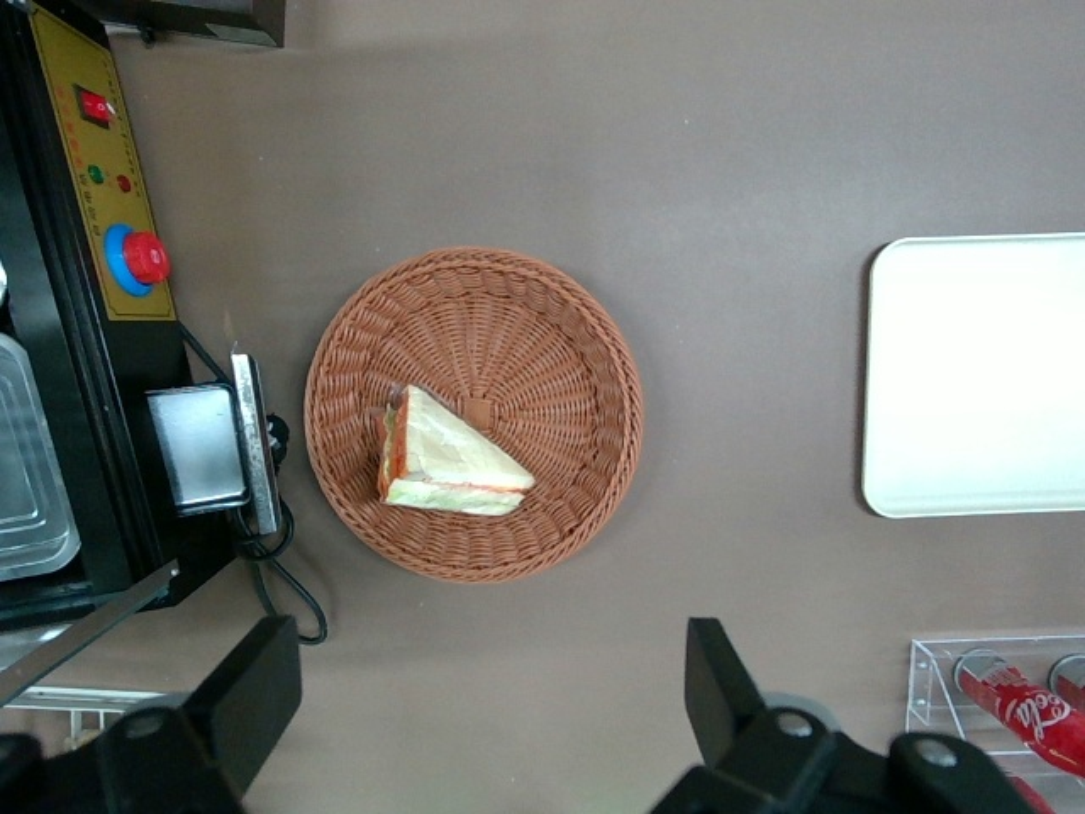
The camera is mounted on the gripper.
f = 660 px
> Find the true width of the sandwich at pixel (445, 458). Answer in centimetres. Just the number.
12.0
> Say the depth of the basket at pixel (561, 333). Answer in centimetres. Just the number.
59.3
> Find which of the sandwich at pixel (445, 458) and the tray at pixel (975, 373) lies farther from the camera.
tray
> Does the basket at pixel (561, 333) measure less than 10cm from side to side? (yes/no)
No.
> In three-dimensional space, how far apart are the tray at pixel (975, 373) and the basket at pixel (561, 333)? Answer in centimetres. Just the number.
39.6
